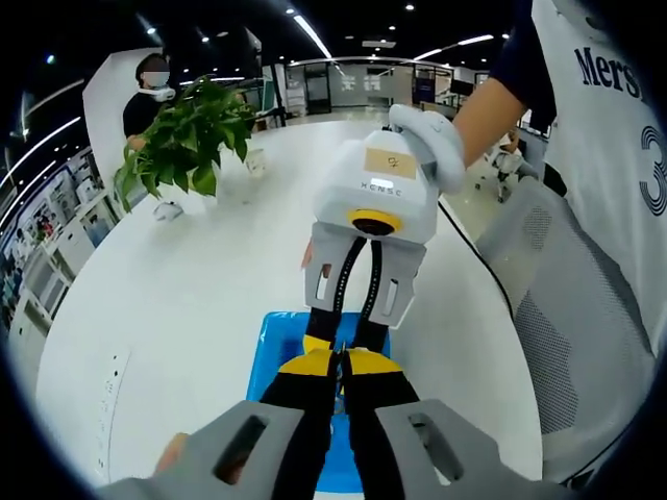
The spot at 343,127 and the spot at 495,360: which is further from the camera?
The spot at 343,127
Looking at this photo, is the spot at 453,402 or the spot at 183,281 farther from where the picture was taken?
The spot at 183,281
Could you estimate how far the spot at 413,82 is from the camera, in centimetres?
Roughly 415.3 centimeters
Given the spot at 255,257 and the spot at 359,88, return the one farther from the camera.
The spot at 359,88
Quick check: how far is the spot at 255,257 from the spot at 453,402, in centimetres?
Roughly 35.4 centimeters
